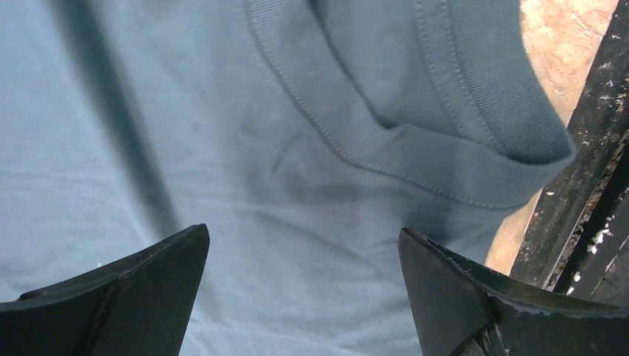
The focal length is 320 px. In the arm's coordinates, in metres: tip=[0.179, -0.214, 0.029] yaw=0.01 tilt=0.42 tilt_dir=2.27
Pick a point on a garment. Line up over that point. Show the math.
Garment: pixel (223, 114)
Where the gripper would land: (314, 209)
Gap right in the picture ≈ -0.045 m
Gap up in the picture ≈ 0.046 m
Picture right, in the arm's axes = (cos(yaw), sin(yaw)) = (cos(0.01), sin(0.01)) = (1.000, 0.010)
Picture up, in the arm's axes = (-sin(yaw), cos(yaw)) = (-0.010, 1.000)
Move = gap right · picture right + gap up · picture up = -0.045 · (1.000, 0.010) + 0.046 · (-0.010, 1.000) = (-0.045, 0.046) m
New position = tip + move = (0.179, -0.214) + (-0.045, 0.046) = (0.134, -0.168) m
Length of the move = √((-0.045)² + 0.046²) = 0.064 m
Lined up to begin with (within 0.02 m)? 0.064 ≥ 0.02, so no
